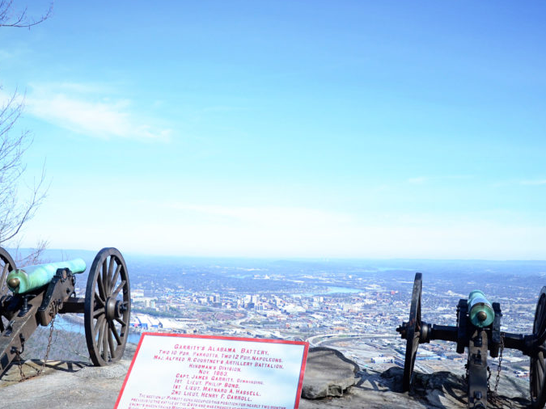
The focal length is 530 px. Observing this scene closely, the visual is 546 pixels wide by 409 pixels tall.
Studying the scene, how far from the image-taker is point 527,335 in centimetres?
761

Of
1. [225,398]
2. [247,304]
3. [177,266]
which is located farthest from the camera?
[177,266]

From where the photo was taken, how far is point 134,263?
150 feet

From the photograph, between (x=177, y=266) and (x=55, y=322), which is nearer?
(x=55, y=322)

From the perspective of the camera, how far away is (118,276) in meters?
8.31

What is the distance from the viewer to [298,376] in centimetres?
400

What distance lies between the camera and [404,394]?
25.5ft

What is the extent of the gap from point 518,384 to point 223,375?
7006 millimetres

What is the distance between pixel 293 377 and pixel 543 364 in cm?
548

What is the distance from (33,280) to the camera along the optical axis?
23.8 ft

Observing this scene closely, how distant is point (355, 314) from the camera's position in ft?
69.1

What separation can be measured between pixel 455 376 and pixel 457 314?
1322mm

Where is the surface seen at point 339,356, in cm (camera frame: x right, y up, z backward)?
(112, -256, -891)

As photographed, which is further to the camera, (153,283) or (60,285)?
(153,283)

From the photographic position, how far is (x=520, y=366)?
587 inches

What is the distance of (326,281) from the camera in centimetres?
3986

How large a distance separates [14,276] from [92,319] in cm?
116

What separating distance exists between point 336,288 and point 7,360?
94.2 feet

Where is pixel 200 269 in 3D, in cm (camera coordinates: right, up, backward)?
(-544, -489, -3971)

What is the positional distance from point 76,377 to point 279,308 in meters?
12.7

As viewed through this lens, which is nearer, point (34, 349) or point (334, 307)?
point (34, 349)

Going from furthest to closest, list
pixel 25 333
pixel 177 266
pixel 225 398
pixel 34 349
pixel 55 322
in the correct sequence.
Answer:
1. pixel 177 266
2. pixel 34 349
3. pixel 55 322
4. pixel 25 333
5. pixel 225 398

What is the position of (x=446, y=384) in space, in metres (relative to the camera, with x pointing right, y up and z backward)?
(2.66, -2.77, -8.13)
